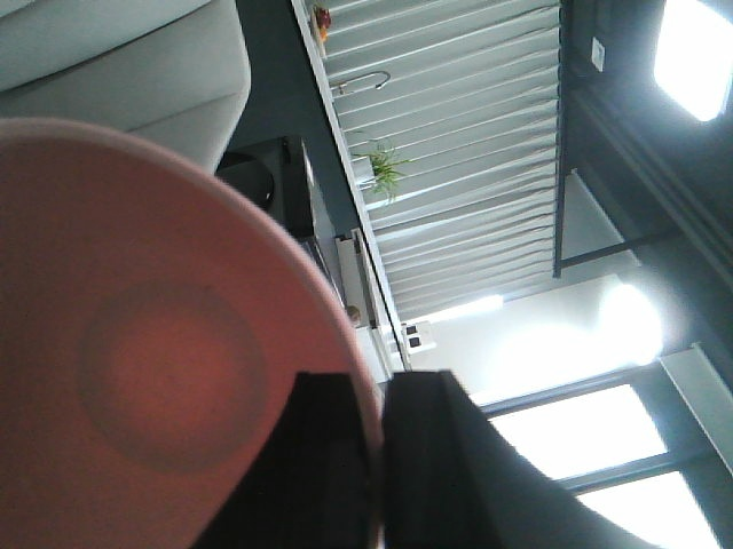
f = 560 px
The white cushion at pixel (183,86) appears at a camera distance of 38.4 in.
